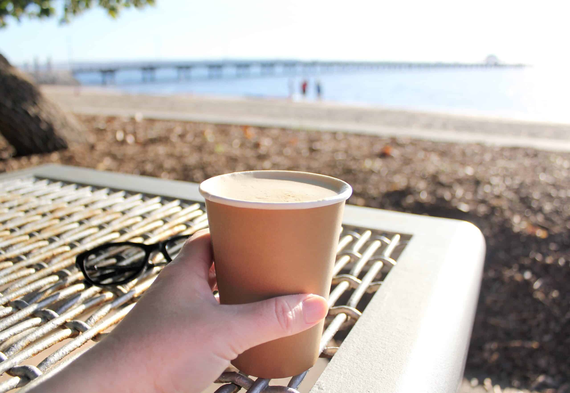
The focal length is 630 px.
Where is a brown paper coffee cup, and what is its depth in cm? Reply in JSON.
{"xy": [275, 259], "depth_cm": 34.6}
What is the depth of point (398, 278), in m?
0.49
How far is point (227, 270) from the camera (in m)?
0.36
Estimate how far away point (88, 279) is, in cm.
47.0
